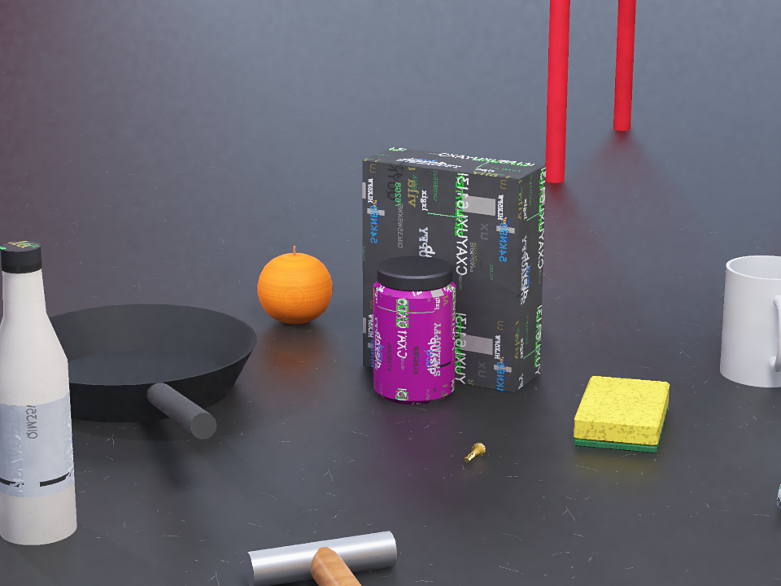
- What's the depth of the spot at (739,255) in this frame? Round it.
- 2.1 meters
- what's the real distance the bolt at (476,452) to the box at (479,247)
Round it.
- 0.2 meters
- How big is the depth gap between the pan at (150,358) and the bottle at (32,409)? Round it.
- 0.4 meters
- Along the viewing direction, how far away is the spot at (594,393)? Round it.
- 1.6 meters
- The box at (479,247) is how far from the camera? Round it.
- 1.7 meters
- distance the spot at (594,393) and the pan at (150,358)
Round it.
- 0.5 meters
- From this vantage point, how far off is the bolt at (476,452)? Round it.
- 1.5 meters
- Relative to the camera, is the spot at (630,561) farther off than the spot at (207,361)? Yes or no?
- no
